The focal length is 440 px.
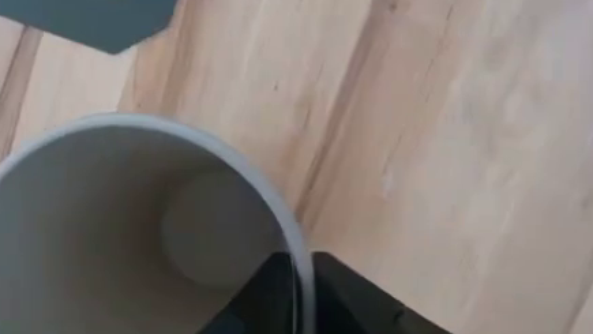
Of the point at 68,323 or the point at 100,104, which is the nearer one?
the point at 68,323

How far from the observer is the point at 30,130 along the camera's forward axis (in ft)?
0.653

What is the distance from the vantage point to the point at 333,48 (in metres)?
0.203

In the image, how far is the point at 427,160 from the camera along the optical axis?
206mm

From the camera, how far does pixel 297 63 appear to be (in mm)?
203

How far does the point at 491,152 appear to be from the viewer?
20.7 centimetres

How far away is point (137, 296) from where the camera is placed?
156 millimetres

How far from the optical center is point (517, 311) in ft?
0.685

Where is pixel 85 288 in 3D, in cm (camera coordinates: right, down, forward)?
(-6.7, 3.8, 13.3)

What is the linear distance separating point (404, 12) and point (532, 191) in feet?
0.326

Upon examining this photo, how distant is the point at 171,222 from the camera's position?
19.5 centimetres

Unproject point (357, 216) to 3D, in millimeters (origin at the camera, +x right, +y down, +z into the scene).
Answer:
(28, 23, 205)

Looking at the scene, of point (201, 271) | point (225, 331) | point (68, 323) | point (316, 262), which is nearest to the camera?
point (225, 331)

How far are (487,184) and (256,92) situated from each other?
11.3 cm

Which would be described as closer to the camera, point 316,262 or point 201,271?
point 316,262

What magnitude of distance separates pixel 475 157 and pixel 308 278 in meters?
0.142

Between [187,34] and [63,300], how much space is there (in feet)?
0.419

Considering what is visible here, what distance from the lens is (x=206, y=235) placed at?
0.644ft

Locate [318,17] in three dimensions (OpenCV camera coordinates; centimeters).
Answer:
(0.9, -6.6, 20.3)

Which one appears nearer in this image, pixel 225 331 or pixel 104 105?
pixel 225 331

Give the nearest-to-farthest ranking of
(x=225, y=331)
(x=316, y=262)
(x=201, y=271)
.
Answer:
(x=225, y=331)
(x=316, y=262)
(x=201, y=271)

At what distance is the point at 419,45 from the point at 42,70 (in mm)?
172
